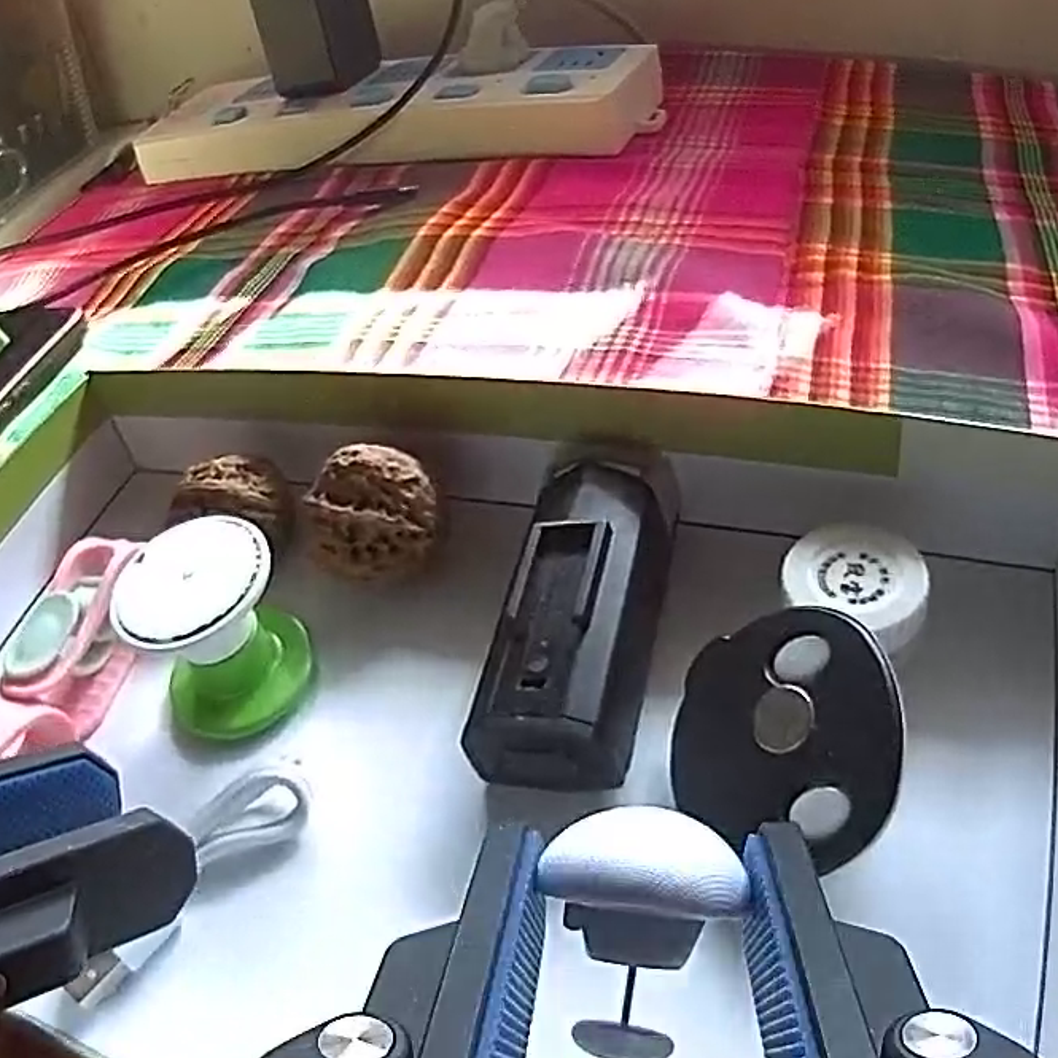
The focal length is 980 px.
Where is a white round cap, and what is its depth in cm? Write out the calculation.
Pixel: (856, 568)
Opposite edges: (795, 544), (925, 611)
Span in the image = √((925 − 795)² + (611 − 544)²) = 146 px
Actual span ≈ 2.6 cm
Depth = focal length × actual span ÷ span in the image = 980 × 2.6 ÷ 146 = 17.5 cm
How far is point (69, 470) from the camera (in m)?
0.22
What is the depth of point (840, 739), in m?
0.14
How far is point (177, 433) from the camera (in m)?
0.23
